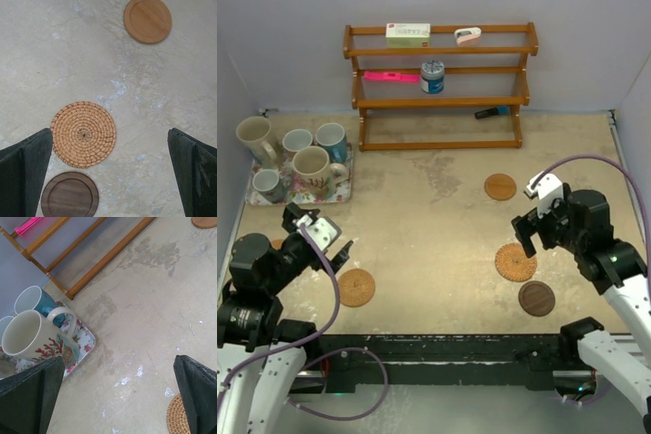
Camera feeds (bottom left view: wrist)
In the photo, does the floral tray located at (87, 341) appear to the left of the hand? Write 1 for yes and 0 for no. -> 1
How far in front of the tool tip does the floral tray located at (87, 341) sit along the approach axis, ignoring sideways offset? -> The floral tray located at (87, 341): 207 mm.
